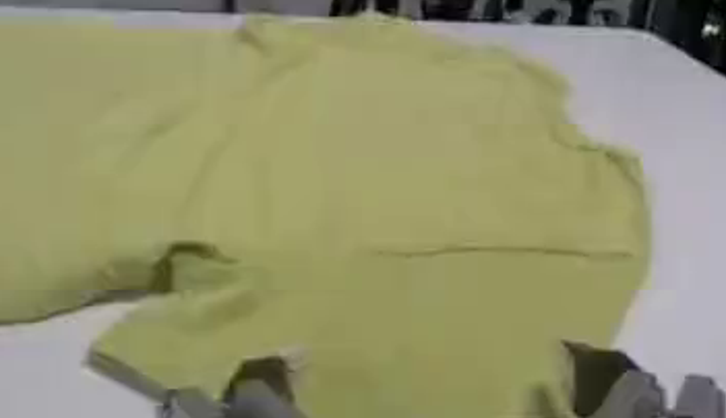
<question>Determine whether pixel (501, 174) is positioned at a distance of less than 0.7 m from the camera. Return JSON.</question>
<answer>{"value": true}</answer>
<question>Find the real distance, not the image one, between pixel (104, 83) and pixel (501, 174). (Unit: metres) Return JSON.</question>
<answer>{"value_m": 0.297}</answer>
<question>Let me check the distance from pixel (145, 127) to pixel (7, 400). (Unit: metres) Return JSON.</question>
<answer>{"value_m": 0.237}</answer>
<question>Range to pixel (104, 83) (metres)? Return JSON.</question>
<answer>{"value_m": 0.509}</answer>
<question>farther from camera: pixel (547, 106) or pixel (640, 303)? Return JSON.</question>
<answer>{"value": "pixel (547, 106)"}</answer>
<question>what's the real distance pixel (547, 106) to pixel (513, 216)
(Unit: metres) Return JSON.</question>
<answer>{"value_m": 0.172}</answer>
